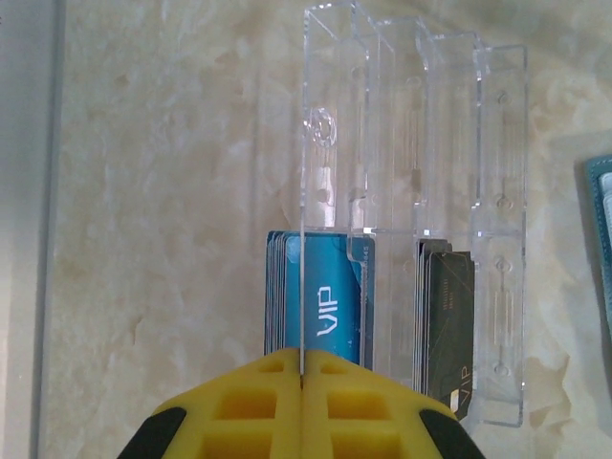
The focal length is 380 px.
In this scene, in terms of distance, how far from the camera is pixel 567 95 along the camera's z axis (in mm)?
210

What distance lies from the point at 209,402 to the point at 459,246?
0.200 meters

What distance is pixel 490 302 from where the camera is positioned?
22.3 centimetres

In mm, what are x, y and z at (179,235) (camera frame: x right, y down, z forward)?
(-101, 3, 315)

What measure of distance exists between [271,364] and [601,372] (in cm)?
21.3

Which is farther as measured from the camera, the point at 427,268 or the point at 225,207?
the point at 225,207

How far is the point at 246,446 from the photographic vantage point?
0.198 feet

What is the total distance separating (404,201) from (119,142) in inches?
10.36

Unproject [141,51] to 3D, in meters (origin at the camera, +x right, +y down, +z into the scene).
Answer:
(-0.144, -0.164, 0.337)

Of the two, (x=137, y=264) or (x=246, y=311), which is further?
(x=137, y=264)

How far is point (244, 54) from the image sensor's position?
0.966ft

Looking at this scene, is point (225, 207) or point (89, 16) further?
point (89, 16)

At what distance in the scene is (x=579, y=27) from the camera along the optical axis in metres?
0.209

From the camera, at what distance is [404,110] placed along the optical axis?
9.67 inches

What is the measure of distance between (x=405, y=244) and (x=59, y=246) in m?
0.353

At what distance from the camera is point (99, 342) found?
0.349 meters

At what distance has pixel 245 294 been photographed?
0.289 m

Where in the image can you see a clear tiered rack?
[421,143]
